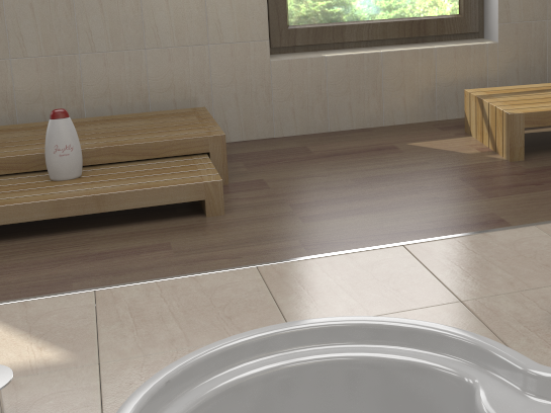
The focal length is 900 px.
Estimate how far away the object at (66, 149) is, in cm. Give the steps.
Edges: (59, 108), (66, 180)
Real size ≈ 27.6 cm
Apparent size = √((66 − 59)² + (180 − 108)²) = 72 px
Depth = focal length × real size ÷ apparent size = 900 × 27.6 ÷ 72 = 345.0 cm
